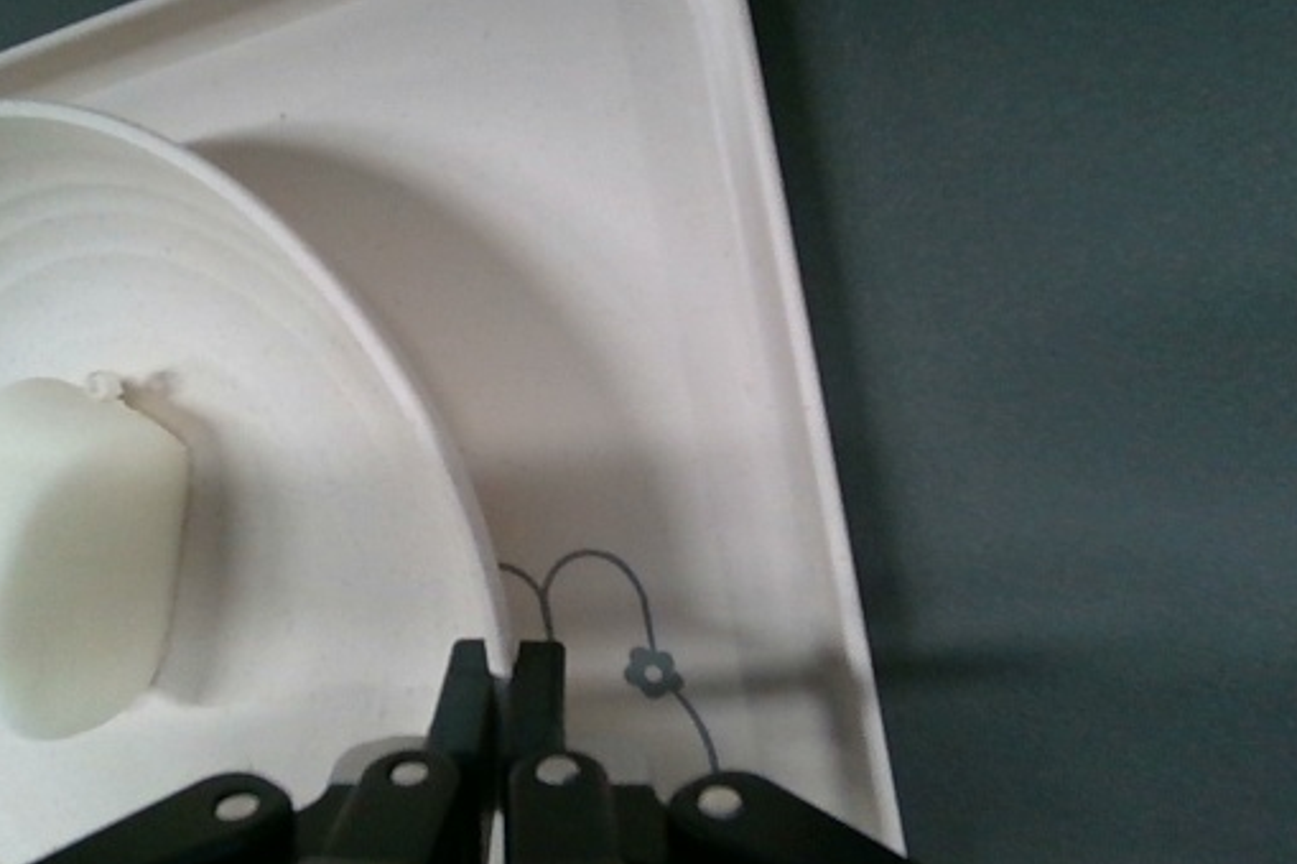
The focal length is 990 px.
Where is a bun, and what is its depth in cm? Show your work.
Pixel: (36, 554)
Opposite edges: (5, 725), (48, 379)
Apparent size = √((48 - 5)² + (725 - 379)²) = 349 px
True size ≈ 5.5 cm
Distance = focal length × true size / apparent size = 990 × 5.5 / 349 = 15.6 cm
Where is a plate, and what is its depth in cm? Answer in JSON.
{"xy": [368, 414], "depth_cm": 16.5}
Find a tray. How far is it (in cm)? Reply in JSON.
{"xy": [597, 133], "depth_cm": 17.7}
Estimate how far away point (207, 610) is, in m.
0.18
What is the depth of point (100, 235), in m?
0.17
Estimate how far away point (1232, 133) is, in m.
0.15
